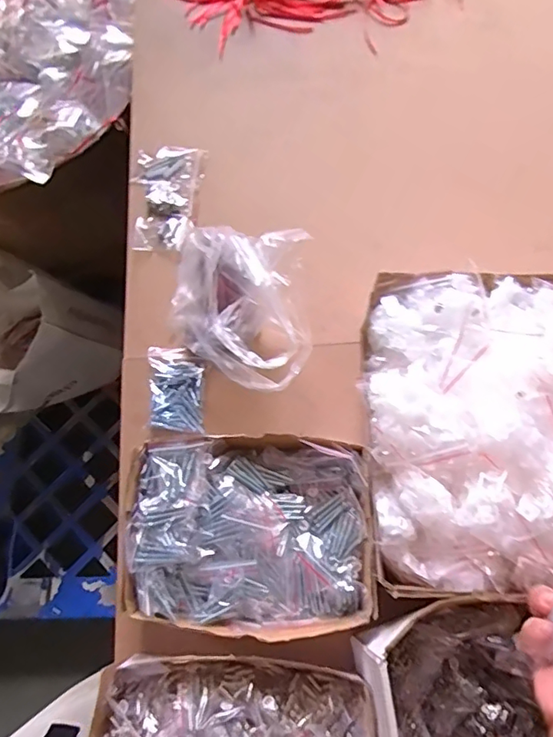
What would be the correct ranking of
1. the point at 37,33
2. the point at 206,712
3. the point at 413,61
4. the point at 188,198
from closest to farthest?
the point at 206,712, the point at 188,198, the point at 413,61, the point at 37,33

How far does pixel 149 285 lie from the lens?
0.611 m

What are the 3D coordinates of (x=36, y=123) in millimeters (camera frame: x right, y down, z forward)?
(-355, -361, 766)

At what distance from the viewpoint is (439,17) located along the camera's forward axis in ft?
2.369

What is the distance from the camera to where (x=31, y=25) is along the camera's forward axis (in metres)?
0.821

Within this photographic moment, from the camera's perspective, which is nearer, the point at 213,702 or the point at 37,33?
the point at 213,702

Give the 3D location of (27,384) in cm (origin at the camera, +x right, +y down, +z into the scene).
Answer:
(-42.6, 2.7, 88.6)

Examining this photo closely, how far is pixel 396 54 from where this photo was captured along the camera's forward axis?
0.713m

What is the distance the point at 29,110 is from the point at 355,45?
1.591 ft

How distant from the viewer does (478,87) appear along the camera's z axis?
0.702 meters

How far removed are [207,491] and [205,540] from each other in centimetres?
4.3

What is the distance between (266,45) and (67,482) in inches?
36.25

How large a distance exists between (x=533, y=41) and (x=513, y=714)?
0.805 meters

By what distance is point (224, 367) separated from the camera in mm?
532

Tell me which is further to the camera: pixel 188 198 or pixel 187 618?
pixel 188 198

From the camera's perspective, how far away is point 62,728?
59.2 cm

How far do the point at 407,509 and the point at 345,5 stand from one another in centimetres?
69.8

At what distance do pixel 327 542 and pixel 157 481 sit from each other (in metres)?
0.169

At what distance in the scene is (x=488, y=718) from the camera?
0.441m

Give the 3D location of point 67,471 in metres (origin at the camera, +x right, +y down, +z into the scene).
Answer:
(-0.459, 0.227, 1.140)

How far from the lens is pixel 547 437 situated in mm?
427

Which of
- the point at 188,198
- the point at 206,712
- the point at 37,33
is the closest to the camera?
the point at 206,712

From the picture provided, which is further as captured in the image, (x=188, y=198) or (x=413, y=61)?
(x=413, y=61)
